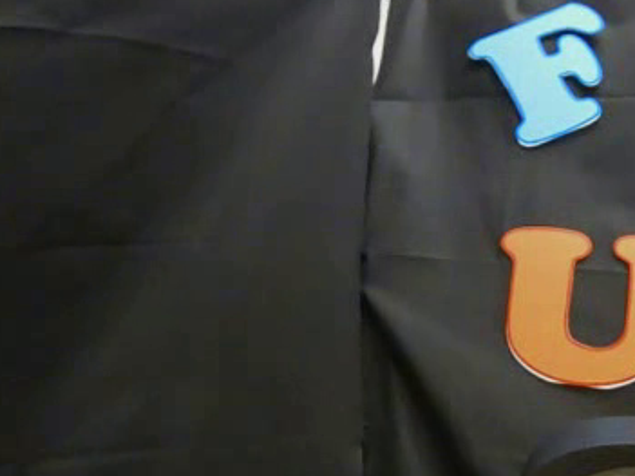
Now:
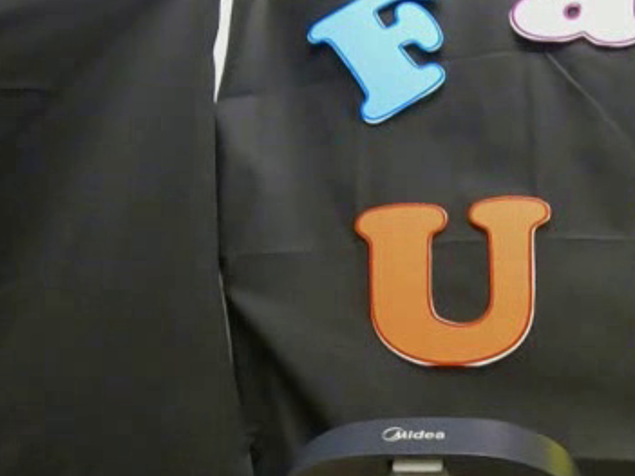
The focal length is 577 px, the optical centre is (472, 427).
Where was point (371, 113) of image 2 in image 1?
[526, 136]
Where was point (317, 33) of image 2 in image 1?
[478, 50]
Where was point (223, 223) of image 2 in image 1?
[364, 220]
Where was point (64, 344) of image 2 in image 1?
[201, 314]
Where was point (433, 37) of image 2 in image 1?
[592, 72]
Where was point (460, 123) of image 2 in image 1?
[610, 159]
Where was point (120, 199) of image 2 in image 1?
[274, 180]
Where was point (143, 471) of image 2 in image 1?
[256, 452]
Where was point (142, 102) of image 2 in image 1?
[304, 88]
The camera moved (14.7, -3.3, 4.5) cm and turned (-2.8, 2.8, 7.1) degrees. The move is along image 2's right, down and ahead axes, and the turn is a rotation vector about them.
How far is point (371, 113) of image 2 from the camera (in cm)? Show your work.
Match in image 1: (526, 136)
Lens distortion: too large to triangulate
Depth ≈ 82.4 cm
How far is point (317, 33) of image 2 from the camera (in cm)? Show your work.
Match in image 1: (478, 50)
Lens distortion: too large to triangulate
Depth ≈ 79.6 cm
